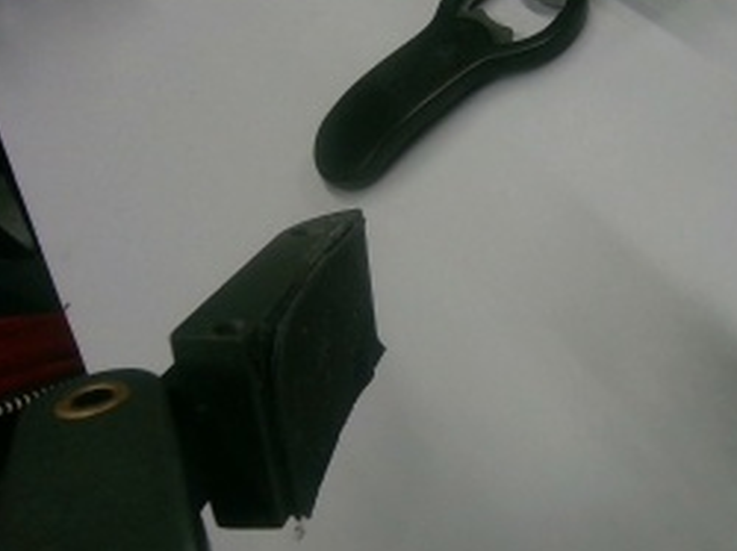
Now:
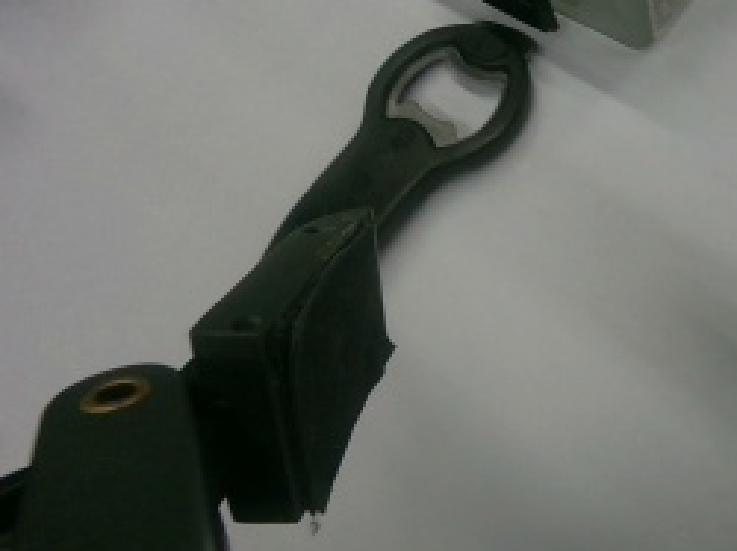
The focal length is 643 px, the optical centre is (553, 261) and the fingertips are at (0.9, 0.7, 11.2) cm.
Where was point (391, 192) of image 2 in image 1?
[445, 75]
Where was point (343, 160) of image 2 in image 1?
[409, 47]
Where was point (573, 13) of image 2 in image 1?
out of view
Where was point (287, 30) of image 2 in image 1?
out of view
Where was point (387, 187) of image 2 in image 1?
[443, 69]
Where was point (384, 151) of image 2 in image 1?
[447, 42]
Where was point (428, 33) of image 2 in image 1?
out of view
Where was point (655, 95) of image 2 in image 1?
[698, 31]
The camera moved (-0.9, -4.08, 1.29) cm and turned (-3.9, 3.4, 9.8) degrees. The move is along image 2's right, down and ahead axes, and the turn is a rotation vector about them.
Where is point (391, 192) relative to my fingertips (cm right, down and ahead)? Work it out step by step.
Match in image 1: (445, 75)
Lens distortion: small
Corrected for the turn = (445, 75) rotated by (3.9, -3.4, -9.8) degrees = (368, 49)
Shift in y = 49 − 192 = -143 px
Pixels from centre = 49 − 261 = -212 px
Depth = (focal length × move down − pixels from centre × move ahead) ÷ shift = (643 × (-4.08) − (-212) × 1.29) ÷ (-143) = (-2623.44 − (-273.48)) ÷ (-143) = -2349.96 ÷ (-143) = 16.4 cm
Right of the camera = (x − centre x) × depth ÷ focal length = (391 − 553) × 16.4 ÷ 643 = -4.1 cm
Down from the camera = (y − centre y) × depth ÷ focal length = (192 − 261) × 16.4 ÷ 643 = -1.8 cm
From the fingertips = (right, down, depth) − fingertips = (-4.1, -1.8, 16.4) − (0.9, 0.7, 11.2) = (-5.0, -2.5, 5.2) cm
If I closed now, would that point be between the fingertips? no
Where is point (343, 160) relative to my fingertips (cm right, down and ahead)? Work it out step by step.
Match in image 1: (409, 47)
Lens distortion: small
Corrected for the turn = (409, 47) rotated by (3.9, -3.4, -9.8) degrees = (325, 26)
Shift in y = 26 − 160 = -134 px
Pixels from centre = 26 − 261 = -235 px
Depth = (focal length × move down − pixels from centre × move ahead) ÷ shift = (643 × (-4.08) − (-235) × 1.29) ÷ (-134) = (-2623.44 − (-303.15)) ÷ (-134) = -2320.29 ÷ (-134) = 17.3 cm
Right of the camera = (x − centre x) × depth ÷ focal length = (343 − 553) × 17.3 ÷ 643 = -5.7 cm
Down from the camera = (y − centre y) × depth ÷ focal length = (160 − 261) × 17.3 ÷ 643 = -2.7 cm
From the fingertips = (right, down, depth) − fingertips = (-5.7, -2.7, 17.3) − (0.9, 0.7, 11.2) = (-6.6, -3.4, 6.1) cm
If I closed now, would that point be between the fingertips? no
